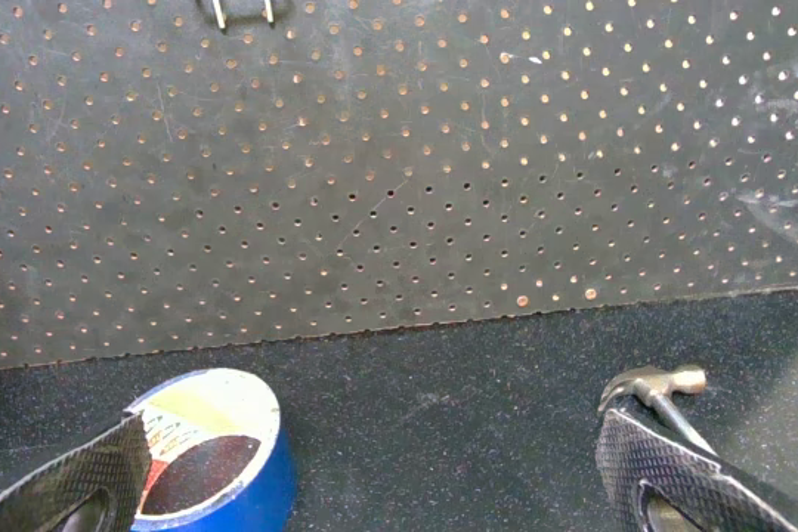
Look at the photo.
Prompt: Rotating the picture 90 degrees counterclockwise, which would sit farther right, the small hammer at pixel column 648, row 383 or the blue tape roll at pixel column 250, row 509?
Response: the blue tape roll

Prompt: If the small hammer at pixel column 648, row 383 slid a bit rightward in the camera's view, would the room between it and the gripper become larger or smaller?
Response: larger

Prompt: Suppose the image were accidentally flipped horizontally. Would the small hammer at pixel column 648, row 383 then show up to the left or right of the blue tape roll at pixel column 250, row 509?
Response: left

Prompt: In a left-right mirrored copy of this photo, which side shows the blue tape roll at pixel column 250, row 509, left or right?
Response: right

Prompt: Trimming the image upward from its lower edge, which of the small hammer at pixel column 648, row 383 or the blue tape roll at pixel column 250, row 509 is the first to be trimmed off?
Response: the blue tape roll

